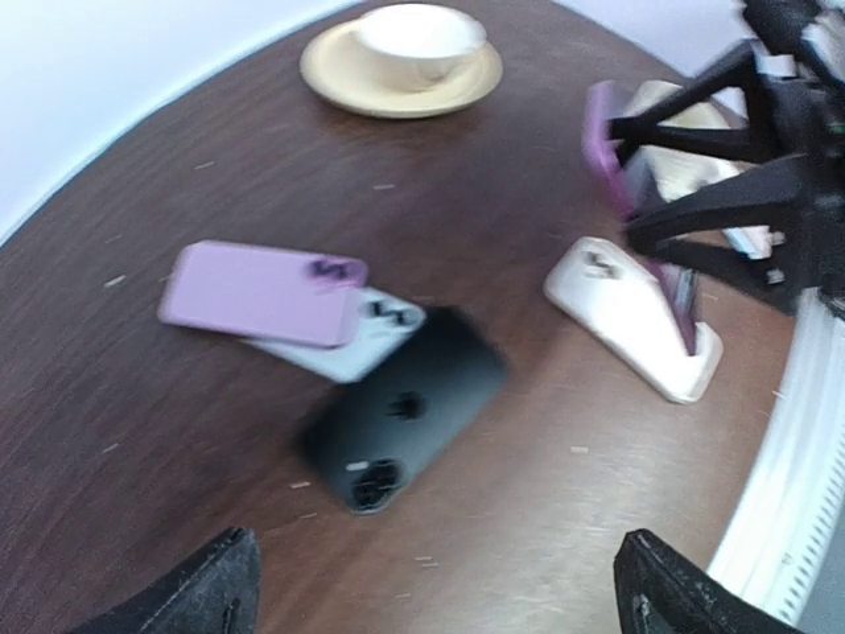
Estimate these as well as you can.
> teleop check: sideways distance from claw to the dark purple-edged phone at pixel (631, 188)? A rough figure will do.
3 inches right
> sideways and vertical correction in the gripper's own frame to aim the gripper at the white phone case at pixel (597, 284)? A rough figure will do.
5 inches right and 1 inch down
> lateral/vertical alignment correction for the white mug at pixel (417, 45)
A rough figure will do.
1 inch left, 7 inches up
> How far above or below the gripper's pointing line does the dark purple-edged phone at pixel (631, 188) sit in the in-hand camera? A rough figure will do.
3 inches up
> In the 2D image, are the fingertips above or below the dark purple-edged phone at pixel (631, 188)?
below
